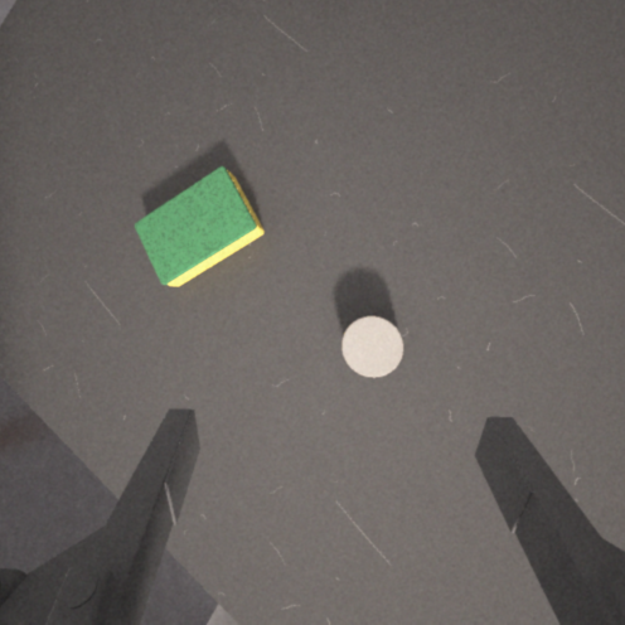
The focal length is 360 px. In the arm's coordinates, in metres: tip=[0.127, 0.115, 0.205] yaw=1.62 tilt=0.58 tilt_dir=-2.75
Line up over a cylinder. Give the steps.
Cylinder: at (372, 347)
Spot straight below the gripper: (366, 355)
Error right in the picture ≈ 0.004 m
Error up in the picture ≈ 0.006 m
Picture right, in the arm's axes = (cos(yaw), sin(yaw)) = (cos(1.62), sin(1.62)) = (-0.049, 0.999)
Picture up, in the arm's axes = (-sin(yaw), cos(yaw)) = (-0.999, -0.049)
Move = error right × picture right + error up × picture up = 0.004 × (-0.049, 0.999) + 0.006 × (-0.999, -0.049) = (-0.006, 0.004) m
Goal = tip + move = (0.127, 0.115) + (-0.006, 0.004) = (0.121, 0.119) m
Distance to move = √((-0.006)² + 0.004²) = 0.007 m
Lined up to begin with (within 0.02 m)? 0.007 < 0.02, so yes
